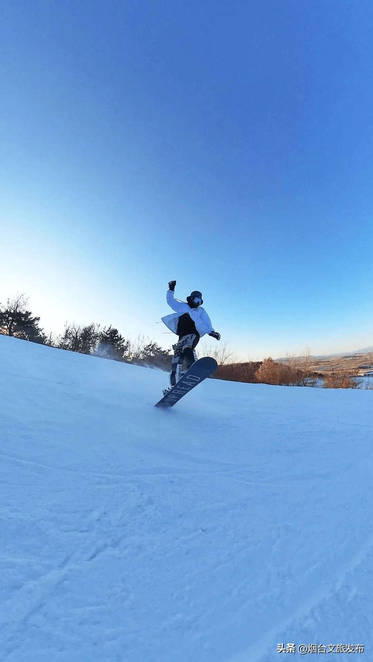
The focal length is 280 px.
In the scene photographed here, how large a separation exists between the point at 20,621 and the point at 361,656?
1.32 meters

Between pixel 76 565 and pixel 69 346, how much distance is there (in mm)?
37000

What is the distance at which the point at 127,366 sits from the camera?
7.57 meters

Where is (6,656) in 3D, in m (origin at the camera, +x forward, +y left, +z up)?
(0.92, 0.60, -1.08)

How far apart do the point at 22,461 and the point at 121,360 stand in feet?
102

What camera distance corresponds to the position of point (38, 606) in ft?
3.60

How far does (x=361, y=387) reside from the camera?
67.7 ft

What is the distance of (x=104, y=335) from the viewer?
1318 inches

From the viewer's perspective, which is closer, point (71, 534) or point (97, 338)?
point (71, 534)

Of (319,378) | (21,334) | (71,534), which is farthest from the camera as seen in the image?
(21,334)

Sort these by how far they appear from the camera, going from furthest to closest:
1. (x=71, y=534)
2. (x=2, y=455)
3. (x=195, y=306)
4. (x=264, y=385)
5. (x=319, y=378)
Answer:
(x=319, y=378) → (x=264, y=385) → (x=195, y=306) → (x=2, y=455) → (x=71, y=534)

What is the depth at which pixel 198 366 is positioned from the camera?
11.9ft

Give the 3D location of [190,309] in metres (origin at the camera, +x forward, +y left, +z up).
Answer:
(4.63, -0.07, 0.36)

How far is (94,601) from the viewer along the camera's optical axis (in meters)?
1.16

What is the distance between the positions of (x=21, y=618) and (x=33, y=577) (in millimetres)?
163

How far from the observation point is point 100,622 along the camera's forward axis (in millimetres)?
1095

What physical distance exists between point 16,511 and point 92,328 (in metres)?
35.6

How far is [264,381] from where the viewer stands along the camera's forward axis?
2605 centimetres

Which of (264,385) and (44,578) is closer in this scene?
(44,578)

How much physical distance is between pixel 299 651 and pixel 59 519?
125cm

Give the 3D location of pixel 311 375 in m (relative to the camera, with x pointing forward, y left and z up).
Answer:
(25.36, -11.41, -4.06)

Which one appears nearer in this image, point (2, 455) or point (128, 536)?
point (128, 536)

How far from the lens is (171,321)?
478cm
